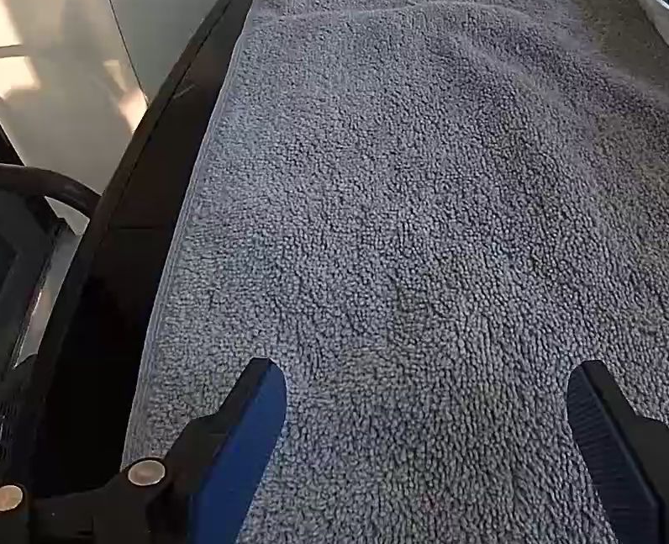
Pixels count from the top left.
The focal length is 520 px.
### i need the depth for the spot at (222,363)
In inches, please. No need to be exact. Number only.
6

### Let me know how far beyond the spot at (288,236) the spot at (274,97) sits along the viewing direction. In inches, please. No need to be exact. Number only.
2

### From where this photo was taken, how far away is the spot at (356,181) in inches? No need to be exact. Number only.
7

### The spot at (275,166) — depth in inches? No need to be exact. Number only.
8

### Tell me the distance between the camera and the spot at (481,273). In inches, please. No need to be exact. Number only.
6

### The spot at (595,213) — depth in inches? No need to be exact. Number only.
6

